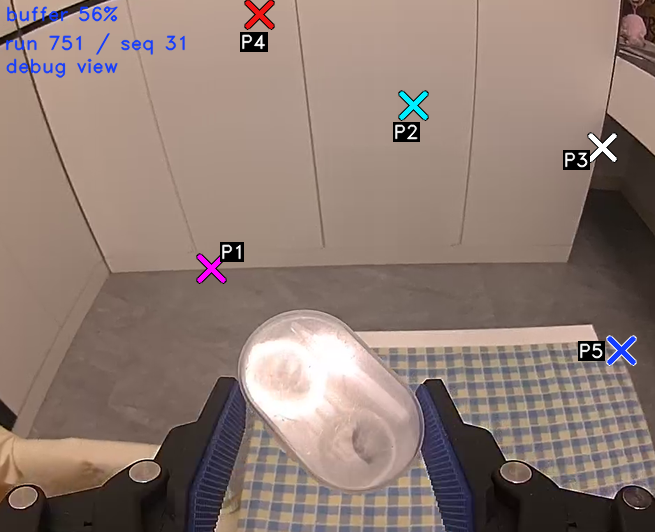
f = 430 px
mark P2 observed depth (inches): 44.9
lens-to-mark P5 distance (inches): 44.6
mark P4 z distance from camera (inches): 39.1
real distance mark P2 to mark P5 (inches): 39.5
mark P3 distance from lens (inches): 67.9
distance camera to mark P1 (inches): 62.4
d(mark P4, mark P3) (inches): 65.9
